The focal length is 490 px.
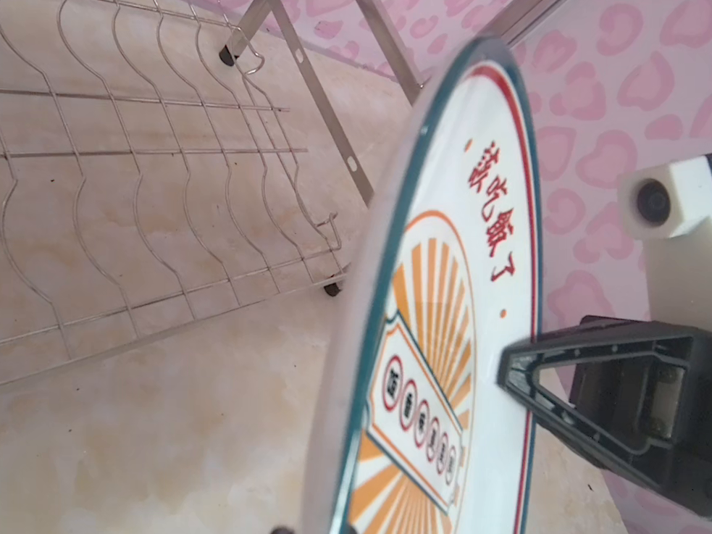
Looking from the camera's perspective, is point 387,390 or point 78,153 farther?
point 78,153

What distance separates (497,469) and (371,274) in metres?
0.173

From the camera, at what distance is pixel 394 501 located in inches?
4.85

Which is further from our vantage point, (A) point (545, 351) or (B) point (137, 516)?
(B) point (137, 516)

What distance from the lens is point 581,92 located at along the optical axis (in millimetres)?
704

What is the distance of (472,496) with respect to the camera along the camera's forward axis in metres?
0.191

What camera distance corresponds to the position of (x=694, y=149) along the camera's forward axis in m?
0.630

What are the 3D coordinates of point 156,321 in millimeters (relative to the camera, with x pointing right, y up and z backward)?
(-127, -32, -296)

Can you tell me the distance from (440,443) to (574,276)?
0.625 metres

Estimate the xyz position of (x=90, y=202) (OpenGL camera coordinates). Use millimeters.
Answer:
(-171, 38, -297)

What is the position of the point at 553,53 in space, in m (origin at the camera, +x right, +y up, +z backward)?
(0.275, 0.282, -0.725)

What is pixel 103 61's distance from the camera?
1.157ft

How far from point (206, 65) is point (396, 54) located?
18.6 cm

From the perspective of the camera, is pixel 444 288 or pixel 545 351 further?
pixel 545 351

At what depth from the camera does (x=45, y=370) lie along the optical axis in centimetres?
24.0

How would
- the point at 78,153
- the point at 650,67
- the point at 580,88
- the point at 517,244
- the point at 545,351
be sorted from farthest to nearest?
the point at 580,88 → the point at 650,67 → the point at 78,153 → the point at 545,351 → the point at 517,244

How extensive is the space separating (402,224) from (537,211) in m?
0.144

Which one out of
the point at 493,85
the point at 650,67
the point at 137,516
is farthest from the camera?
the point at 650,67

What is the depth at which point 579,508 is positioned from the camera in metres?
0.564

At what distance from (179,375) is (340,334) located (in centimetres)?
25.4

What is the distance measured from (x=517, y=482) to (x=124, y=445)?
200 mm

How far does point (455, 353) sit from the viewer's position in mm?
171

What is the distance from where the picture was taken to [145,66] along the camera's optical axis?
1.247 ft
